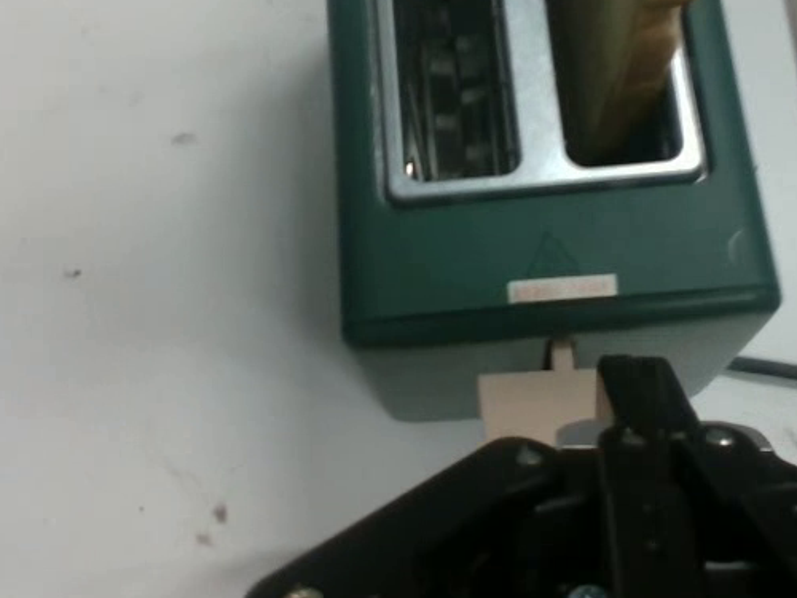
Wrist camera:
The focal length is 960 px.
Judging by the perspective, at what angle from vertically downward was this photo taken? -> roughly 17°
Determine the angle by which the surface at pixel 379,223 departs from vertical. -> roughly 86°
